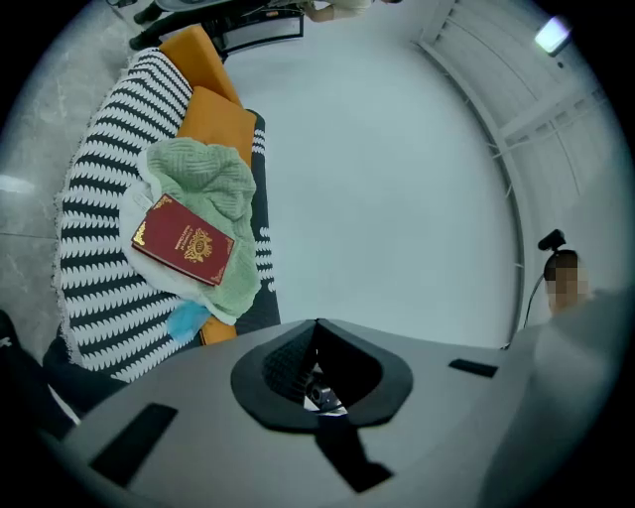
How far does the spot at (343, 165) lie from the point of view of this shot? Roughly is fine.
The spot at (343, 165) sits about 756 millimeters away.
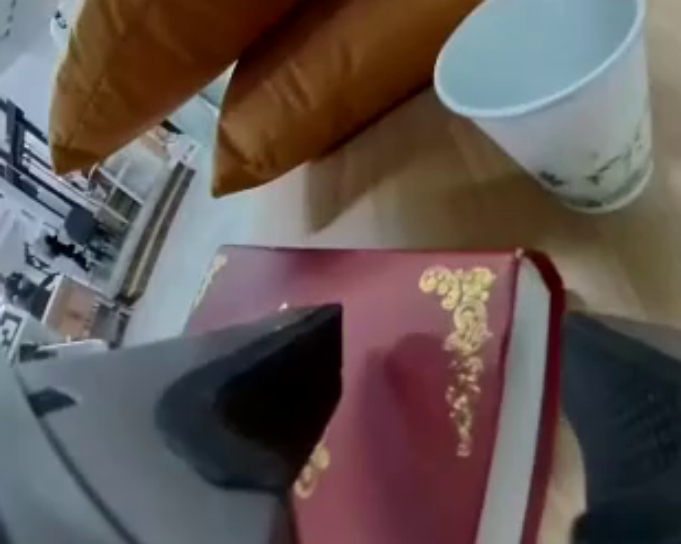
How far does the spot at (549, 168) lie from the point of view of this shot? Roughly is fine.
The spot at (549, 168) sits about 95 millimeters away.
